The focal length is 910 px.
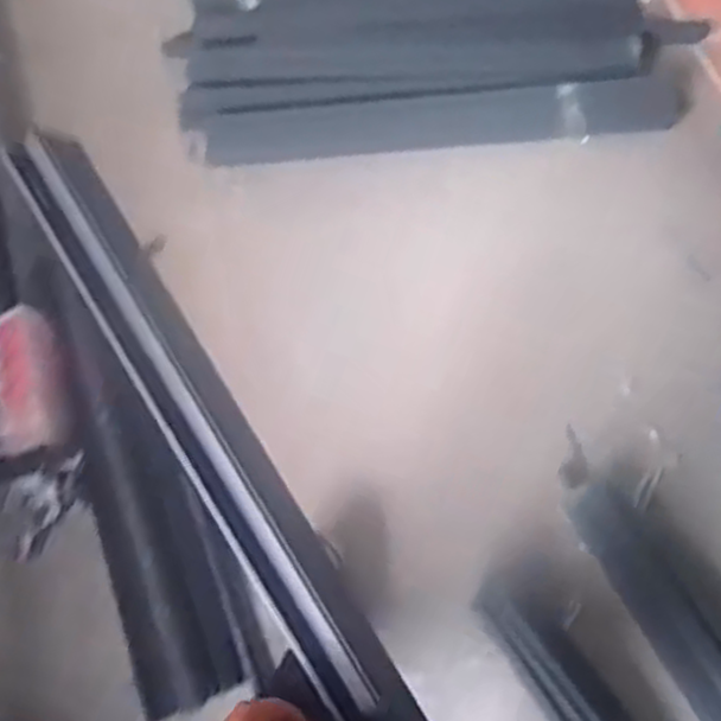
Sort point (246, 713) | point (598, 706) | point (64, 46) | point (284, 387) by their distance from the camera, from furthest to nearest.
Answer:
point (64, 46) > point (284, 387) > point (598, 706) > point (246, 713)

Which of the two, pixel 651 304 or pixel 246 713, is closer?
pixel 246 713

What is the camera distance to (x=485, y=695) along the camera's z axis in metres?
1.353

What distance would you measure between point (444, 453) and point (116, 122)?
99.3cm

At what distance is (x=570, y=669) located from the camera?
52.24 inches

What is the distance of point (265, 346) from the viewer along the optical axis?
164.4cm

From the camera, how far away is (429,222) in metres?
1.646

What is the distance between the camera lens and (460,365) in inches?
61.44

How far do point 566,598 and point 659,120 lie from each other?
0.841m

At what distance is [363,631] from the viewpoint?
22.39 inches

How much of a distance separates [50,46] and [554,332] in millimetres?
1179

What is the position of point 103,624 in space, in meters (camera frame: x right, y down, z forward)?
(-0.410, 0.423, 1.461)

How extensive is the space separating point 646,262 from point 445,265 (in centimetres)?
34.6

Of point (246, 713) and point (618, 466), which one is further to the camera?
point (618, 466)

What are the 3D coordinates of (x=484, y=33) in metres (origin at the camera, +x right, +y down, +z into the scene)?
(0.242, -0.630, 1.790)

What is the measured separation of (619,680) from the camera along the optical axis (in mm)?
1308

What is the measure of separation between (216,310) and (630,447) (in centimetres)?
75.4

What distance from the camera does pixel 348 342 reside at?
1.629m

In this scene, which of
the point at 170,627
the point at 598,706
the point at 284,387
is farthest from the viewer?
the point at 284,387

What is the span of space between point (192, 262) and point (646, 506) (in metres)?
0.887

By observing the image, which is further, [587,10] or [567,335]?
[587,10]

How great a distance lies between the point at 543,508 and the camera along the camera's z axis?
1.401 m

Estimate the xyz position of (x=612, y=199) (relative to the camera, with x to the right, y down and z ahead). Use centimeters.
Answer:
(43.5, -27.6, 156.4)
